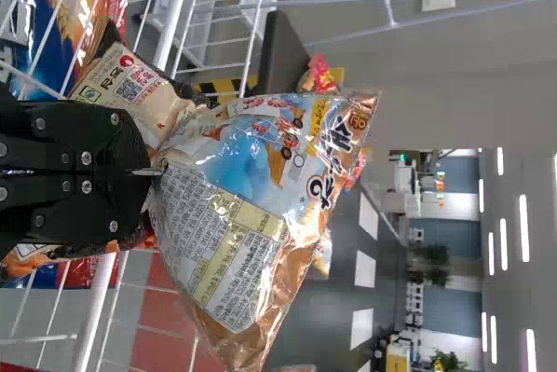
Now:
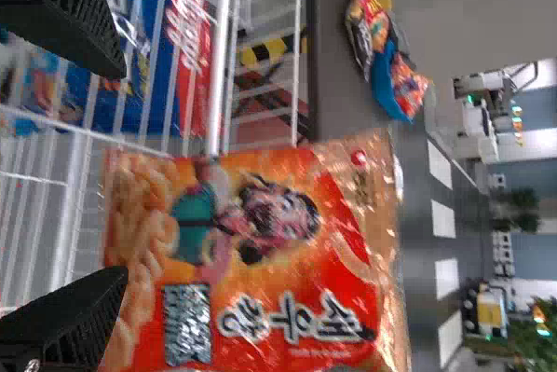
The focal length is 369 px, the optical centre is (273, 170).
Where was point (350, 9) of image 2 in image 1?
[303, 80]
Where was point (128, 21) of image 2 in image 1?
hidden
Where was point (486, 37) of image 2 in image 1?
[424, 121]
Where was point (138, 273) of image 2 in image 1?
out of view
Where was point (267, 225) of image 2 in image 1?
out of view
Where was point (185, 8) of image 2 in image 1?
hidden
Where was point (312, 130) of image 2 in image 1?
hidden
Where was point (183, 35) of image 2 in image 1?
hidden
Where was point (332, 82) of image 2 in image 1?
hidden
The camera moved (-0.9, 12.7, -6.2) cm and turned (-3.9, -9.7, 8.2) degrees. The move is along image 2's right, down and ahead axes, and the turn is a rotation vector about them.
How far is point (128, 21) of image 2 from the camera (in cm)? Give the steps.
In image 1: hidden, so can't triangulate
Depth by eye ~ 34.8 cm
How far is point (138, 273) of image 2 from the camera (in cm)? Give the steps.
In image 1: out of view, so can't triangulate
Depth by eye ~ 24.6 cm
